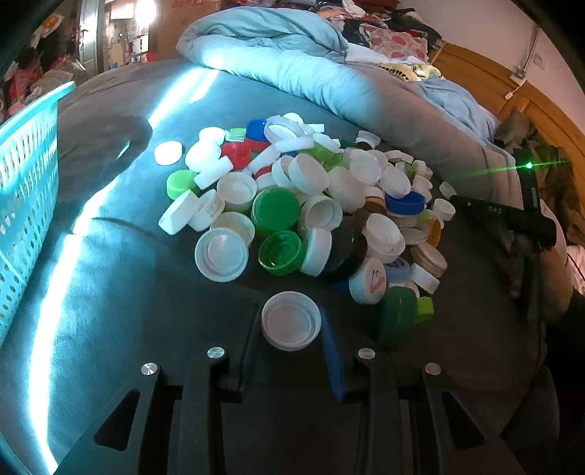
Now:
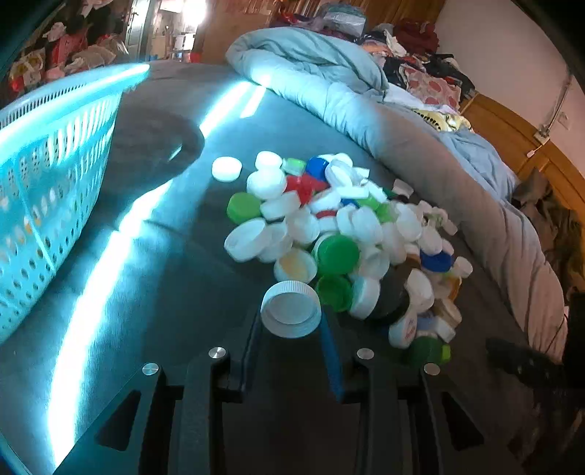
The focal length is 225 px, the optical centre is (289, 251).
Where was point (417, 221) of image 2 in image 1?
[377, 165]
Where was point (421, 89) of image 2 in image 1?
[384, 45]
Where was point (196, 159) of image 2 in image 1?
[143, 151]
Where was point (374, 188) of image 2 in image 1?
[324, 138]
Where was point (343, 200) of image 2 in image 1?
[282, 154]
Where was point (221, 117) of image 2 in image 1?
[170, 107]
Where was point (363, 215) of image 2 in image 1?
[300, 162]
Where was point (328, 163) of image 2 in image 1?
[268, 122]
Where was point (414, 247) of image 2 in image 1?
[377, 191]
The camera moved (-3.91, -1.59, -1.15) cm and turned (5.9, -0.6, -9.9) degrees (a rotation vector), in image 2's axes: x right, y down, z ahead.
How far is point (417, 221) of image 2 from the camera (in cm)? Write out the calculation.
Same point in image 1: (377, 165)
Lens distortion: too large to triangulate
Estimated depth ≈ 20.8 cm
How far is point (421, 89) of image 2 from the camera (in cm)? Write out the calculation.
Same point in image 1: (384, 45)
Lens distortion: too large to triangulate
Estimated depth ≈ 86.4 cm
